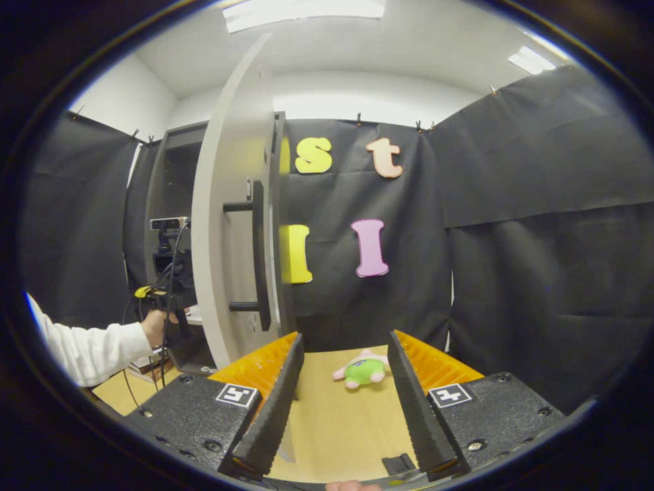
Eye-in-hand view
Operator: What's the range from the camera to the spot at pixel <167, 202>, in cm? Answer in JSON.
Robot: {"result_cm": 55.2}
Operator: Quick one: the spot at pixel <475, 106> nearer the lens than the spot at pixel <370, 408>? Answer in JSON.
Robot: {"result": false}
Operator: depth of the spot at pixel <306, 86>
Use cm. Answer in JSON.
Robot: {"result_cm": 120.6}
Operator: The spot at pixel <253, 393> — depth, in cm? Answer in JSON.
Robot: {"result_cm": 6.5}
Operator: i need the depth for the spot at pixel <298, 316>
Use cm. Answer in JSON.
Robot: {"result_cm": 101.9}
